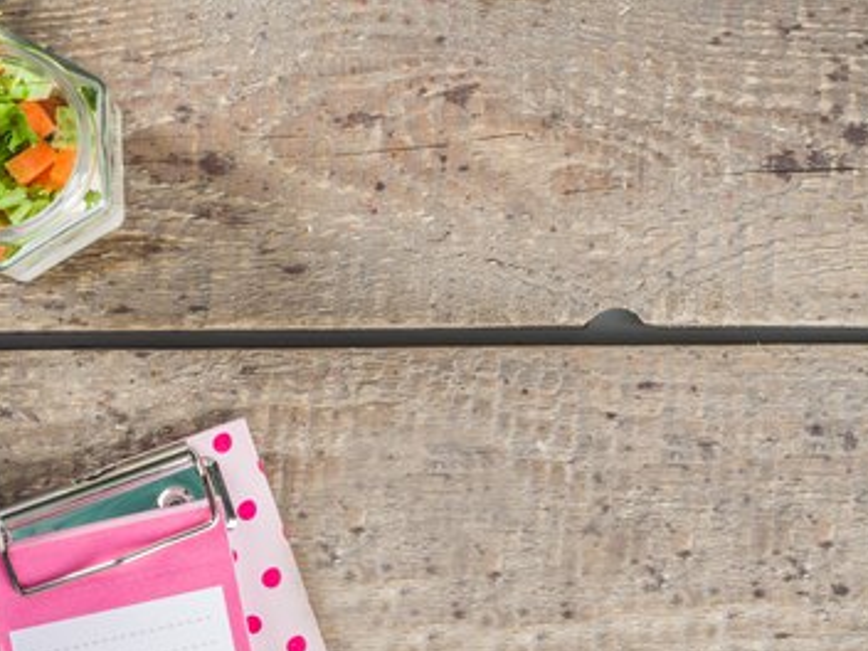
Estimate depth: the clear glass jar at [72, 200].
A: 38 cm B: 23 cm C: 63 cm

C

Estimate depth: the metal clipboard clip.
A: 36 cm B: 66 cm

B

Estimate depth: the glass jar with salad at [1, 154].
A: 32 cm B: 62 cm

B

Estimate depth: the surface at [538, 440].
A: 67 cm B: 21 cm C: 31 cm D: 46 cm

A

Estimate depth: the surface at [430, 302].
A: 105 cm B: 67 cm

B

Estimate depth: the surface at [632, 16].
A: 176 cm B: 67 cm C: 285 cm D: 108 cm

B

